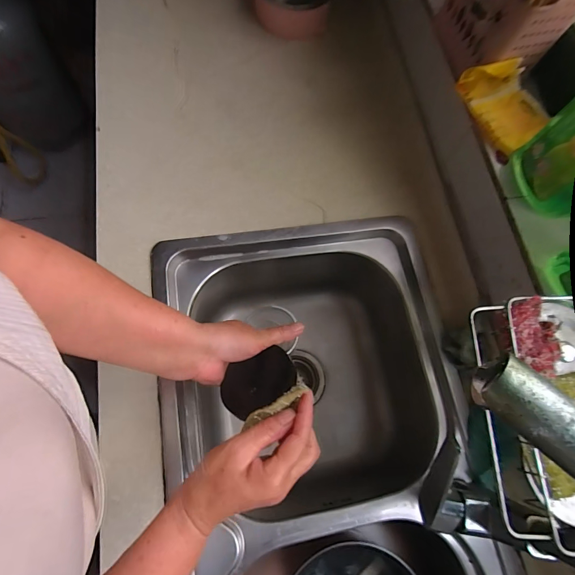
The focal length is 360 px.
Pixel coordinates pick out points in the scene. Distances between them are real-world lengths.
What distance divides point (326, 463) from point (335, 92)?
0.650 m

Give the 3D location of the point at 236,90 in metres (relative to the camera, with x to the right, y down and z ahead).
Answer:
(-0.090, -0.352, 0.641)

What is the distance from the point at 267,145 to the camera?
0.625 meters

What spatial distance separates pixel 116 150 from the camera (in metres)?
0.586

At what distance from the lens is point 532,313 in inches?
11.39

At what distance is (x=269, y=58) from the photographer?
0.661 meters

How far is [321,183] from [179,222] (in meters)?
0.241

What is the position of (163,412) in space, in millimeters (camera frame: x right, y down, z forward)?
(-157, 159, 456)

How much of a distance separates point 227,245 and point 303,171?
0.191 m

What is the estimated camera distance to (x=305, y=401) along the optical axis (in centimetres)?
33.3

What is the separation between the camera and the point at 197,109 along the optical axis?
63.3 cm

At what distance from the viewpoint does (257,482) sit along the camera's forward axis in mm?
294

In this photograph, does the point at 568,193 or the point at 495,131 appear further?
the point at 495,131

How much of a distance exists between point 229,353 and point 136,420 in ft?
0.592

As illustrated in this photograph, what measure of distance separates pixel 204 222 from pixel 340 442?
43.9 centimetres

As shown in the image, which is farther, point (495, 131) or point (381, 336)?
point (381, 336)

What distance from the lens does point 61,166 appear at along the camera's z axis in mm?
1593

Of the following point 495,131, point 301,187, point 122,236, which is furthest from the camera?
point 301,187

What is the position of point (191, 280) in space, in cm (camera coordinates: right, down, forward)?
(-14.0, -1.0, 52.0)

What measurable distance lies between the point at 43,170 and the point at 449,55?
5.009 feet

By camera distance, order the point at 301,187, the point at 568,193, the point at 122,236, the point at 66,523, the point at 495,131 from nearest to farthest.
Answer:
the point at 66,523
the point at 568,193
the point at 495,131
the point at 122,236
the point at 301,187

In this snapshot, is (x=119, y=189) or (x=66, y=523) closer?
(x=66, y=523)

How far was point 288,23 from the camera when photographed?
0.676 metres
